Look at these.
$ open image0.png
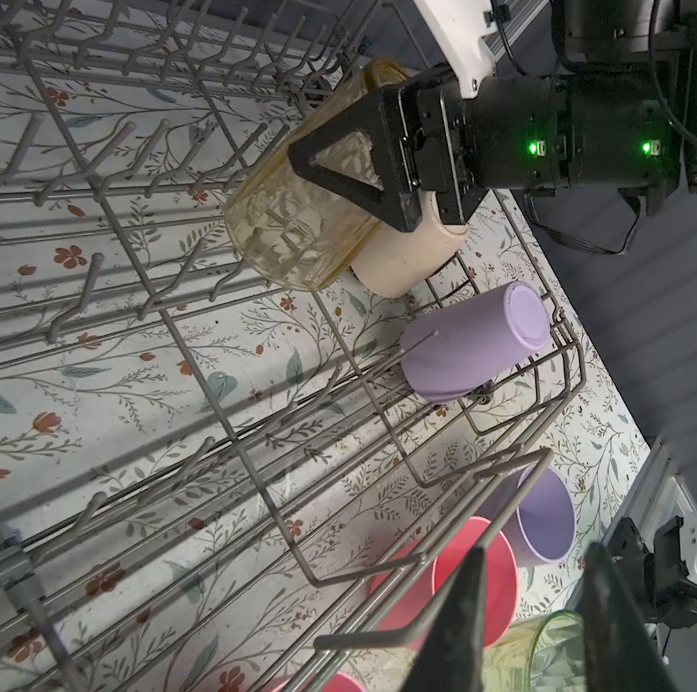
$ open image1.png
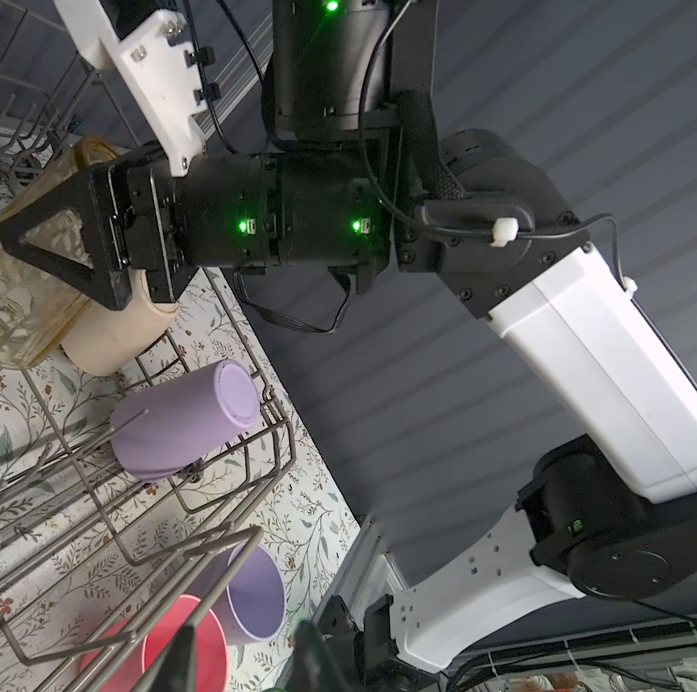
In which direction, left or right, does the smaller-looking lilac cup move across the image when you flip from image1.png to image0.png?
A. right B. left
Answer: A
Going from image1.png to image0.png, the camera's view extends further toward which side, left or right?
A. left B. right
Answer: A
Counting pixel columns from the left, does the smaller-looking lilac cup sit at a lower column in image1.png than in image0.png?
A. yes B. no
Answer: A
